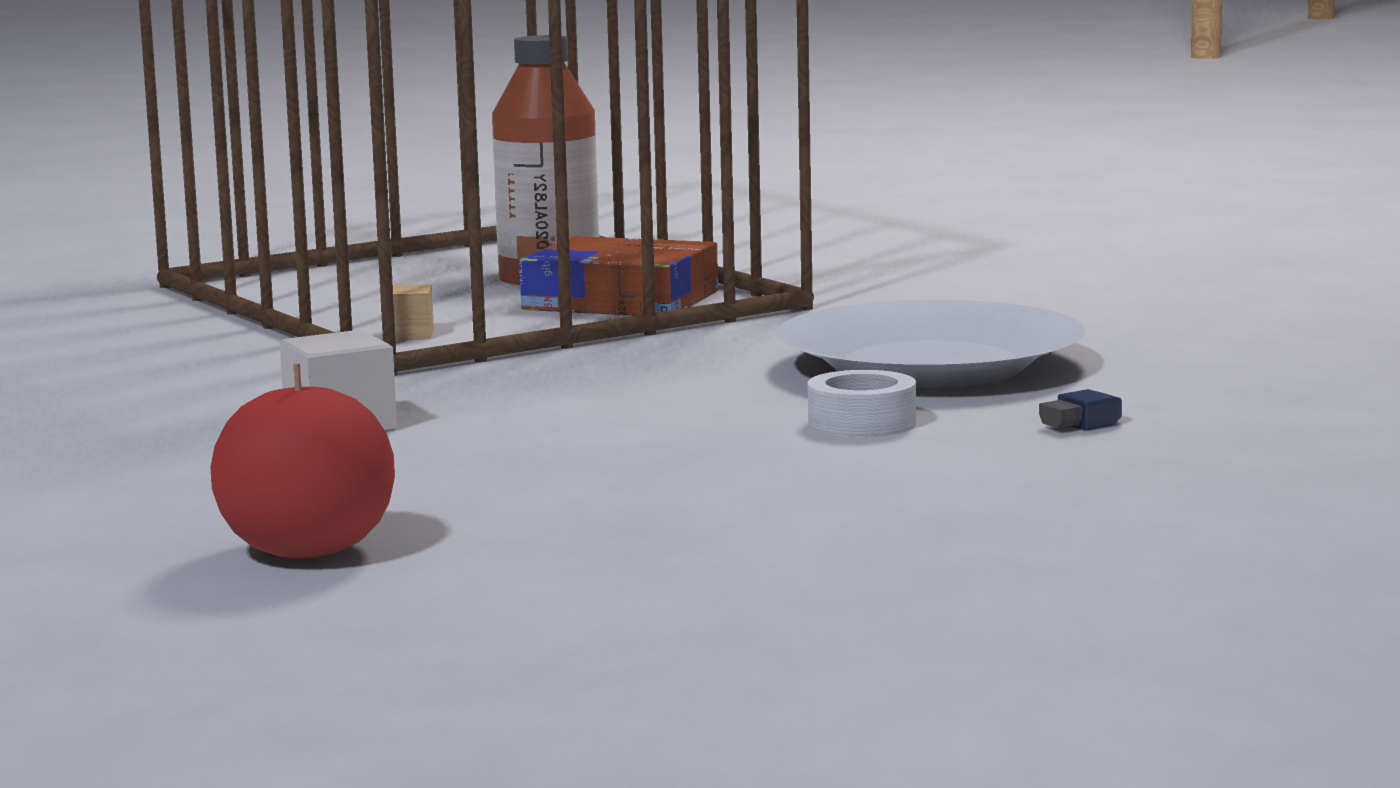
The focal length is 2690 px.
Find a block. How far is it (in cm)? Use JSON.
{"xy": [413, 312], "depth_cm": 137.7}
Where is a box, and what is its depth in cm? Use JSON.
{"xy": [620, 275], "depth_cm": 142.2}
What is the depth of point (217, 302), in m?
1.46
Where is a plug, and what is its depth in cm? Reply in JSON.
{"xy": [1082, 410], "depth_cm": 116.2}
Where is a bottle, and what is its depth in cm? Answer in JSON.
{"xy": [534, 158], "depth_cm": 149.5}
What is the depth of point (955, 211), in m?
1.72
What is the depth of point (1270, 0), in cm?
304.9
